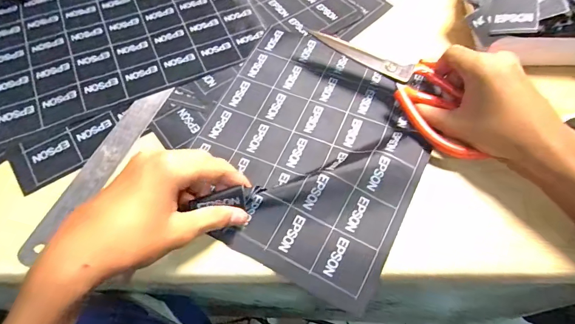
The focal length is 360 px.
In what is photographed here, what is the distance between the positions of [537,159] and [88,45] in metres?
0.449

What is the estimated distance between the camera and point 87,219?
0.220 metres

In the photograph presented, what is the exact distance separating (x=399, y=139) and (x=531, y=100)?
10.7 cm

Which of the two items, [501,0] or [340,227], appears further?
[501,0]

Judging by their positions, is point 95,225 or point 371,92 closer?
point 95,225

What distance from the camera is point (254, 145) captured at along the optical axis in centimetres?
34.1

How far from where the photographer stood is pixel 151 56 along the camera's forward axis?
1.310 feet

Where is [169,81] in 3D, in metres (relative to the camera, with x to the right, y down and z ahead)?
(-0.119, -0.082, 0.382)

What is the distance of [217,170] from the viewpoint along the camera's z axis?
0.882ft

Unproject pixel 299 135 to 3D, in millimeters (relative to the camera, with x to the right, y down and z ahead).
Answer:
(11, -25, 344)

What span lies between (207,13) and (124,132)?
17.3 centimetres

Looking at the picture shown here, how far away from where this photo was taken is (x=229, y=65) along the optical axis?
38.9 cm

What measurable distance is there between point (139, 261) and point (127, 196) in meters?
0.041

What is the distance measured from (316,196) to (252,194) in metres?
0.052

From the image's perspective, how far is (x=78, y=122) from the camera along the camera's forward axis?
362mm

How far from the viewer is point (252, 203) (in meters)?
0.297

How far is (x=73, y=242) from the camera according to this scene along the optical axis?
0.213 meters

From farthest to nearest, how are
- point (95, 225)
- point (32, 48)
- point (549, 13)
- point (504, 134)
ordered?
point (32, 48), point (549, 13), point (504, 134), point (95, 225)

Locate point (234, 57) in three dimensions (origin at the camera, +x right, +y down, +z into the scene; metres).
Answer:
(-0.056, -0.111, 0.394)

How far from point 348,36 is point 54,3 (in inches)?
13.49

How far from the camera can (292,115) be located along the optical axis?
0.355 m

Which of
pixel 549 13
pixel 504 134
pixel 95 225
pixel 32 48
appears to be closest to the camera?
pixel 95 225

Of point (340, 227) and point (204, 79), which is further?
point (204, 79)
